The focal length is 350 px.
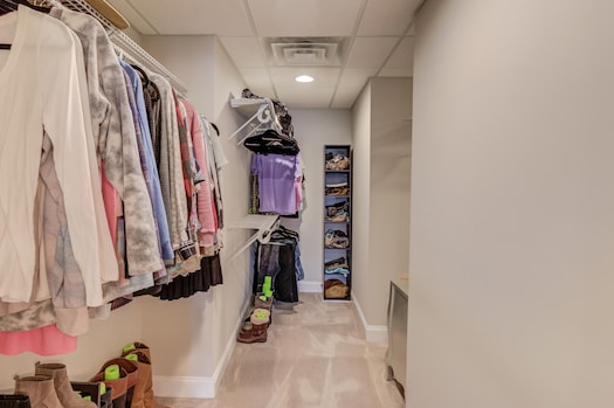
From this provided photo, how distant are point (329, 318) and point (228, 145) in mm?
2102

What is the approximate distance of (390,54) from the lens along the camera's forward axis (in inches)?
98.2

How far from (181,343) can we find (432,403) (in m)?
1.50

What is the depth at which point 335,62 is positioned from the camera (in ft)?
8.77

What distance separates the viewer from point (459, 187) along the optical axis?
4.60ft

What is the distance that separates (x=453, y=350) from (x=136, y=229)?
49.4 inches

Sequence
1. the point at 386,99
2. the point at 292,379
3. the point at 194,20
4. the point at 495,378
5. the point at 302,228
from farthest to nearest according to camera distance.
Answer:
the point at 302,228 → the point at 386,99 → the point at 292,379 → the point at 194,20 → the point at 495,378

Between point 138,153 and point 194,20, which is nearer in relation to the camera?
point 138,153

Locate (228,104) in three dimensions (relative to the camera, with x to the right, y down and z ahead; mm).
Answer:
(-583, -737, 2530)

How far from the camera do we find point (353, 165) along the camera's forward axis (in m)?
4.19

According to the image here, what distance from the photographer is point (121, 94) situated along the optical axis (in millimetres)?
994

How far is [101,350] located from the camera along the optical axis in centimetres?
189

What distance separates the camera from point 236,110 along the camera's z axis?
2.75 metres

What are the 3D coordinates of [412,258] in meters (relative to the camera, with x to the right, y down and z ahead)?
(0.58, 0.30, 1.98)

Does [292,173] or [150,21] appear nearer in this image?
[150,21]

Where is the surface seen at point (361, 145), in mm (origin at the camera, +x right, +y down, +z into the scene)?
(552, -601, 3565)

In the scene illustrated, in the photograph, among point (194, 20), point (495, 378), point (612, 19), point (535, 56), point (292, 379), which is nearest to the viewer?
point (612, 19)

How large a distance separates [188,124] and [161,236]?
0.72m

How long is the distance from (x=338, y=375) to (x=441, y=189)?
168 centimetres

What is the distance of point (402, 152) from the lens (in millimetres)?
3114

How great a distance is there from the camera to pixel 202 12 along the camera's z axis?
1.86 metres

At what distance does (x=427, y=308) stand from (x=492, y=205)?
76 centimetres
